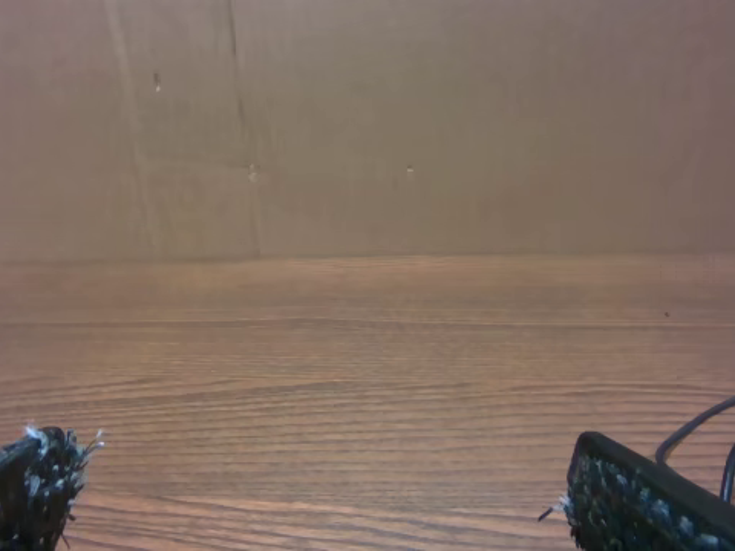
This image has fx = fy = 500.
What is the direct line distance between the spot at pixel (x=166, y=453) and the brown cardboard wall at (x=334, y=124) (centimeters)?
39.9 centimetres
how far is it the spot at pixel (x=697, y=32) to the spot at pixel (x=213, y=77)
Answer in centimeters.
51.7 centimetres
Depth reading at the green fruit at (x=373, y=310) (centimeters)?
No green fruit in this image
